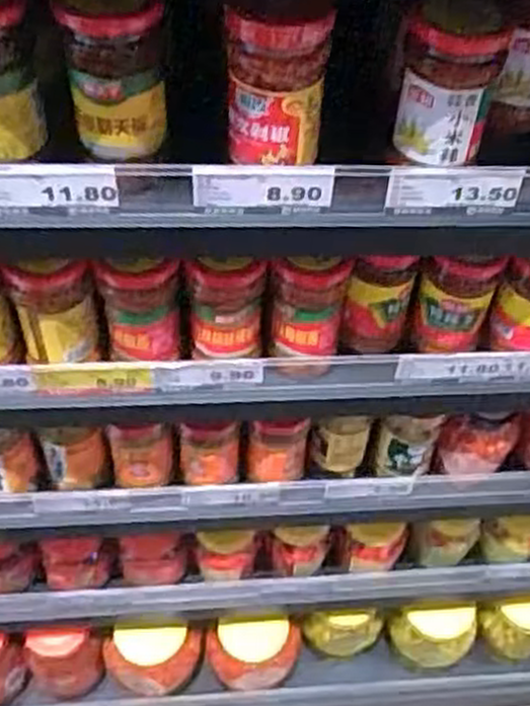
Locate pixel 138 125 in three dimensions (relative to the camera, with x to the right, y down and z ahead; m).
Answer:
(-0.079, -0.142, 0.500)

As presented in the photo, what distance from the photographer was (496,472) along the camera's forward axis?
0.833 metres

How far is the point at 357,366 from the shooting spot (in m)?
0.680

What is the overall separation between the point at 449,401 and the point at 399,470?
14.2cm

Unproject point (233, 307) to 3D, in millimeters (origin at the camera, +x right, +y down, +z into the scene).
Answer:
(-23, -35, 622)

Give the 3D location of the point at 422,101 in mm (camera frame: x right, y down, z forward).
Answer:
(99, -158, 494)

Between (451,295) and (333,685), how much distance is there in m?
0.728

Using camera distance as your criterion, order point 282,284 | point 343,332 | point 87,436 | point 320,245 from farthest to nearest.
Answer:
point 87,436 > point 343,332 > point 282,284 > point 320,245

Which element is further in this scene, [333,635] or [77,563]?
[333,635]

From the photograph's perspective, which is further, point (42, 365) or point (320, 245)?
point (42, 365)

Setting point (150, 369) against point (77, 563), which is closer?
point (150, 369)

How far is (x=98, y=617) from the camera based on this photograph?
101.4 cm

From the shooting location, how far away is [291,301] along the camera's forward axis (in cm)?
62.3

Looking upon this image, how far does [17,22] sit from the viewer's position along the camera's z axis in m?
0.442

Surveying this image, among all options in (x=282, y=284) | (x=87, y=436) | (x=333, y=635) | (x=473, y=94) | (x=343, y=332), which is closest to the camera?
(x=473, y=94)

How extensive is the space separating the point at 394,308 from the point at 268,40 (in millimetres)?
281

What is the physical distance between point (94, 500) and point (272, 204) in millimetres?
419

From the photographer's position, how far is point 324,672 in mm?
1172

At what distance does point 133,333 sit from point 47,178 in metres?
0.166

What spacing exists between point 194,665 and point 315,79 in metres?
0.870

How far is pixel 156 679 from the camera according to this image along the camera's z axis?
1.117m

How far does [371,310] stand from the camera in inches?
26.15

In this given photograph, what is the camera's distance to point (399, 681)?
1.172 meters
